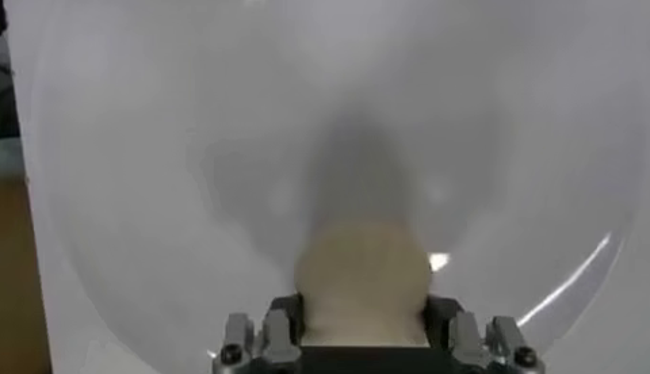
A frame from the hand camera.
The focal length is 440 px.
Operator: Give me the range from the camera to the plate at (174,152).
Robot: The plate at (174,152) sits about 0.251 m away.
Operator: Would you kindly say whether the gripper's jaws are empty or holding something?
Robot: Holding something
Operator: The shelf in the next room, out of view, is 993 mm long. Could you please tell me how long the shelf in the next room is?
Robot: 993 mm
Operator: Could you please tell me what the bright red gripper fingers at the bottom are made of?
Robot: The gripper fingers aren't bright red; they are black and grey.
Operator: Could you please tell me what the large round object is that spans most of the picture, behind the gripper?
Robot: A pale, shiny plate
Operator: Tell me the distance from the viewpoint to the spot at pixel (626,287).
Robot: 0.248 m from the camera.
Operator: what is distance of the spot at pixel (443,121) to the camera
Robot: 0.247 m.
